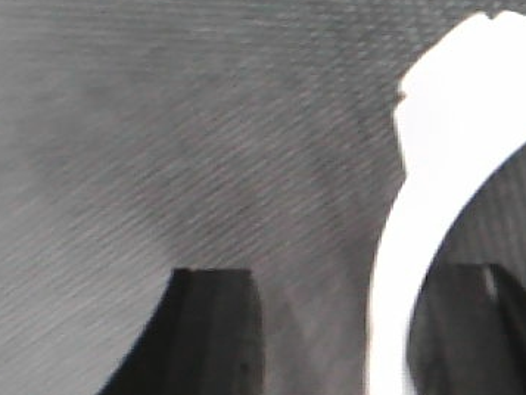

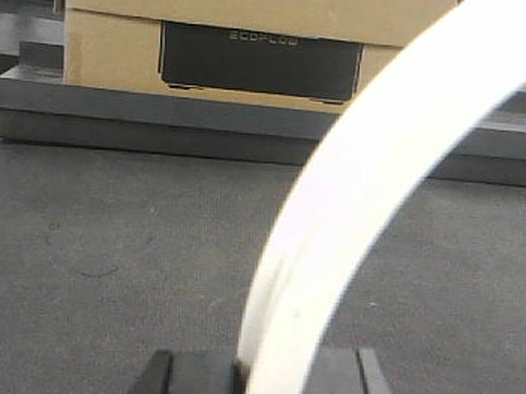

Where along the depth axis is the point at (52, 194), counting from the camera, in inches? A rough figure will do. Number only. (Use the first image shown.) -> 5
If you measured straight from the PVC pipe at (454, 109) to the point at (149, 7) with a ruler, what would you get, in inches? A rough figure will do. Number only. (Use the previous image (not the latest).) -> 2
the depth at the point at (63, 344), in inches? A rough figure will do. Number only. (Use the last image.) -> 23
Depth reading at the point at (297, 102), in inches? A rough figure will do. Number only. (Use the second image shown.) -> 37
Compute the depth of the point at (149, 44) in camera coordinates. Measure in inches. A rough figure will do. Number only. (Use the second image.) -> 35
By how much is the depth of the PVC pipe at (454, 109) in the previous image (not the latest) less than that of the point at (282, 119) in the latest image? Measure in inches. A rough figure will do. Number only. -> 31
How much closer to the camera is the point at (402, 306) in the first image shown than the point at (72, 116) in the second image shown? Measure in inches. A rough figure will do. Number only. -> 30
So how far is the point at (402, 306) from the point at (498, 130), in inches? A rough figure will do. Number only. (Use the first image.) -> 1
